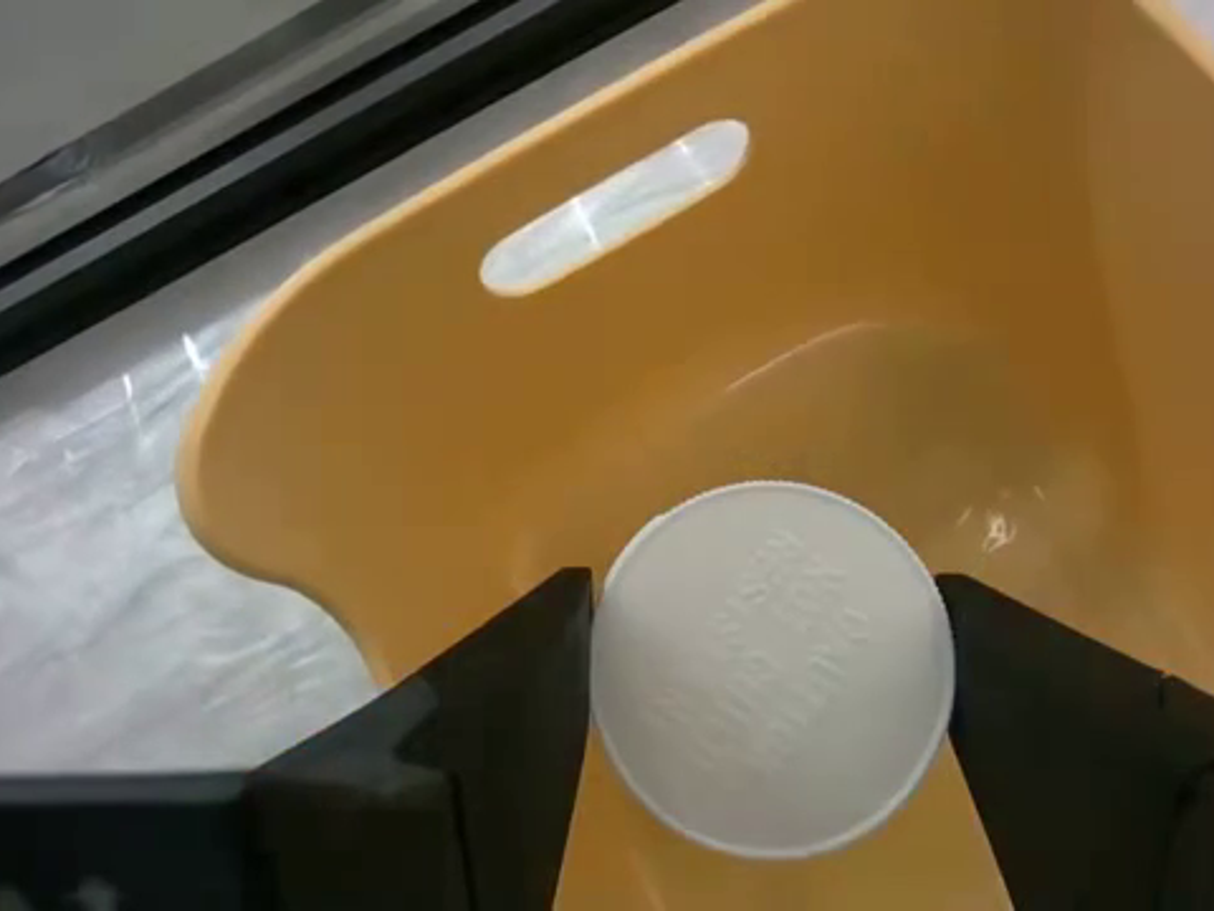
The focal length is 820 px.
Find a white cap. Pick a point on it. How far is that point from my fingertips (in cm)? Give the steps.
Where the fingertips would meet: at (768, 606), depth ≈ 11.0 cm
White cap: at (772, 649), depth ≈ 10.4 cm
Forward = object depth - fingertip depth = 10.4 - 11.0 = -0.6 cm
Right of the fingertips ≈ 0.0 cm
Down from the fingertips ≈ 0.4 cm
Straight-line distance = sqrt(forward^2 + right^2 + down^2) = sqrt((-0.6)^2 + 0.0^2 + 0.4^2) = 0.7 cm
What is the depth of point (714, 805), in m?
0.100
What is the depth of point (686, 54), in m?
0.113
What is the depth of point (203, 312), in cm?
21.6
